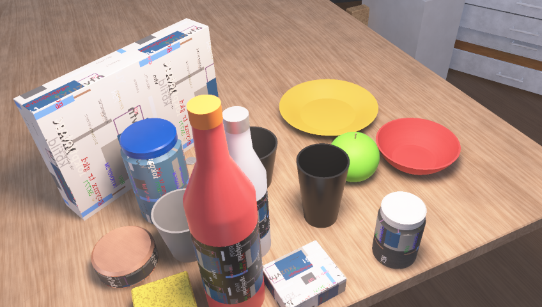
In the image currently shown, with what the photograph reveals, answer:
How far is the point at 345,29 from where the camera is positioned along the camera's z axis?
1.157 meters

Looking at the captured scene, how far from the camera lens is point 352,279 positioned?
0.595 metres

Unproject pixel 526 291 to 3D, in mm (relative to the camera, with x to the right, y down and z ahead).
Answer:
(810, 439, 1416)

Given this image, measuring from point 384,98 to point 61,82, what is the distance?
60.0 centimetres

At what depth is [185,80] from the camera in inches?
29.09

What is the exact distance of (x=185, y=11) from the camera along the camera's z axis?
4.227ft

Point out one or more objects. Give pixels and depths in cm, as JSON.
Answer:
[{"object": "bottle", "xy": [222, 213], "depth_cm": 43.3}, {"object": "can", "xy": [124, 256], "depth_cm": 59.7}, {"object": "plate", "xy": [328, 107], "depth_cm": 89.1}, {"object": "box", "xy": [303, 277], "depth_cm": 56.6}]

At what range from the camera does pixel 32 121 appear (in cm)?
58.5

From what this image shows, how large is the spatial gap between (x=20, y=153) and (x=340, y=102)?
0.619 m

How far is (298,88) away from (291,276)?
45.3cm

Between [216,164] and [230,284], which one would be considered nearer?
[216,164]

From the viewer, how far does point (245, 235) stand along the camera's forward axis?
0.463 meters

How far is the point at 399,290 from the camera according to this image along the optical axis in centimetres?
60.5

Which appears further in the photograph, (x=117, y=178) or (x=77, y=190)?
(x=117, y=178)

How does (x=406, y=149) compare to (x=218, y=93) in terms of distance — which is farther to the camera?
(x=218, y=93)

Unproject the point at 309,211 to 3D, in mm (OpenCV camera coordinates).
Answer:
(55, 84, 646)

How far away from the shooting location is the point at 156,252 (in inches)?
24.44

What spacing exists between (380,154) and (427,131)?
93mm
